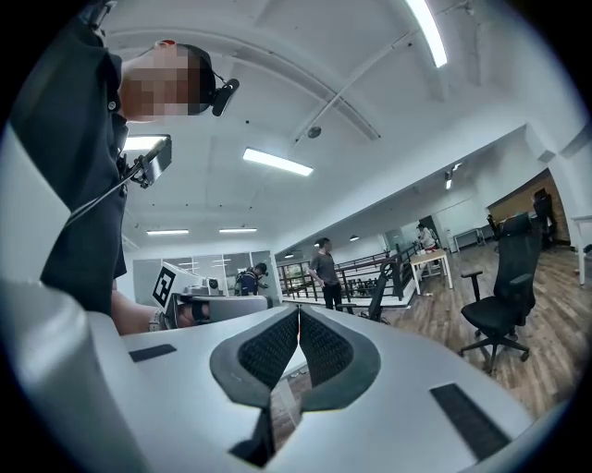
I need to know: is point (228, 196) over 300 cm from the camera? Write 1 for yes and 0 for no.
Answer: 1
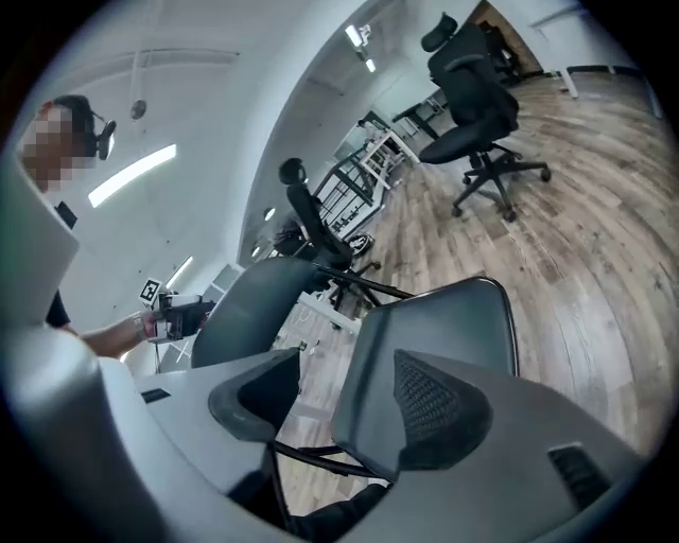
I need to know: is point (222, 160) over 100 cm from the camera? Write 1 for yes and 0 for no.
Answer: 1
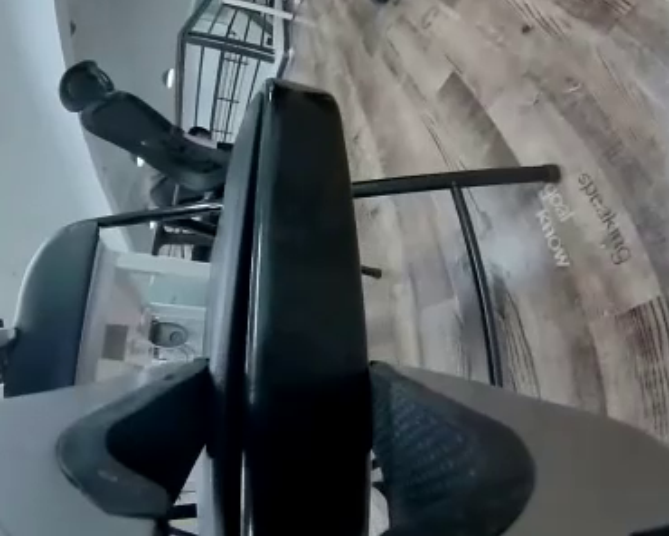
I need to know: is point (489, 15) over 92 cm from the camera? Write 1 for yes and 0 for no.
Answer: 0
